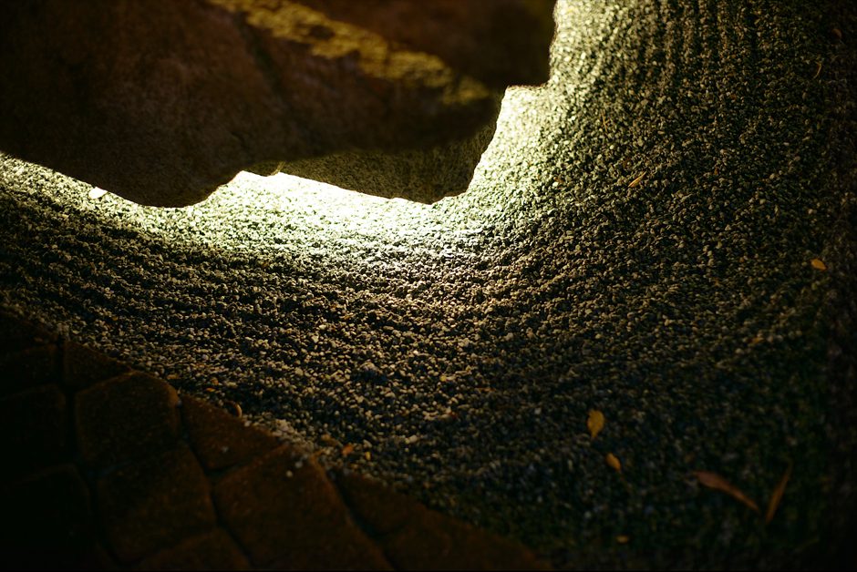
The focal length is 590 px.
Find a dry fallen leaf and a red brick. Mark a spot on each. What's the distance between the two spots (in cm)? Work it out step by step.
Dry fallen leaf: at (724, 487), depth ≈ 49.6 cm
Red brick: at (154, 504), depth ≈ 51.4 cm
Offset in the image plane ≈ 48.5 cm
Depth offset = 51.4 − 49.6 = 1.8 cm
Total distance = √(offset in the image plane² + depth offset²) = √(48.5² + 1.8²) = 48.5 cm
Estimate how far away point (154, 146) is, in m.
0.617
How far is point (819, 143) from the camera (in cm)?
70.2
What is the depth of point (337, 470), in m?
0.541
